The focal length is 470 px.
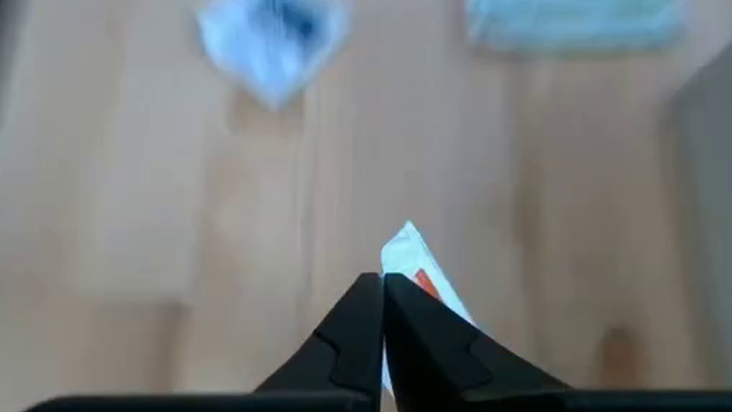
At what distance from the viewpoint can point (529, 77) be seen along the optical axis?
0.197 m

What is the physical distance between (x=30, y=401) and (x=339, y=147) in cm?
14.8

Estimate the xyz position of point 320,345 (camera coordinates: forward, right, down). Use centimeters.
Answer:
(7.0, -0.7, 2.1)

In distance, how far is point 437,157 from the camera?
187 mm

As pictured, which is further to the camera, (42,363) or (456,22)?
(456,22)

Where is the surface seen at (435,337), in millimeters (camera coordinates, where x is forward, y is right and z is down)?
(72, 11, 20)

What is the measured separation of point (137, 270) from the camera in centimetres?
17.3

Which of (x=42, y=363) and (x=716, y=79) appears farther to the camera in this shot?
(x=716, y=79)

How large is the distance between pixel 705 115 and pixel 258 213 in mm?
184

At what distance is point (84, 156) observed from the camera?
18.2 centimetres

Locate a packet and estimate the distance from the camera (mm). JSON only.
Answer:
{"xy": [270, 23], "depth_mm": 200}

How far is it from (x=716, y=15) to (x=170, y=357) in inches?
10.46

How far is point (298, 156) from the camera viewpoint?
0.185 meters

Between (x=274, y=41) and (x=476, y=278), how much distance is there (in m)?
0.128

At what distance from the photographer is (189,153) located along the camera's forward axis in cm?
18.4

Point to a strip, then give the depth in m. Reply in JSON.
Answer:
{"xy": [571, 3], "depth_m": 0.206}

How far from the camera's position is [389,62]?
0.197 meters

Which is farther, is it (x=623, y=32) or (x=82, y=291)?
(x=623, y=32)

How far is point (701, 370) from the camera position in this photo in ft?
0.556
